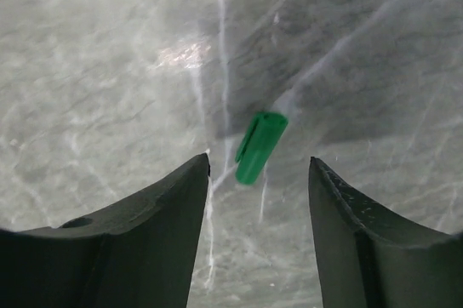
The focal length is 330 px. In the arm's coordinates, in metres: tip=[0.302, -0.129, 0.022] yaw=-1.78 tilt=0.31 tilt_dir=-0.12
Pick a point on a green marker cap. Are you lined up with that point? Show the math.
Green marker cap: at (259, 146)
Going straight down, the gripper lands at: (259, 151)
Gap right in the picture ≈ 0.001 m
Gap up in the picture ≈ 0.002 m
Picture right, in the arm's axes = (cos(yaw), sin(yaw)) = (cos(-1.78), sin(-1.78)) = (-0.208, -0.978)
Picture up, in the arm's axes = (-sin(yaw), cos(yaw)) = (0.978, -0.208)
Move = gap right * picture right + gap up * picture up = 0.001 * (-0.208, -0.978) + 0.002 * (0.978, -0.208) = (0.002, -0.001) m
Target = tip + move = (0.302, -0.129) + (0.002, -0.001) = (0.304, -0.130) m
Distance to move = sqrt(0.002^2 + (-0.001)^2) = 0.002 m
Lined up (within 0.02 m)? 0.002 < 0.02, so yes
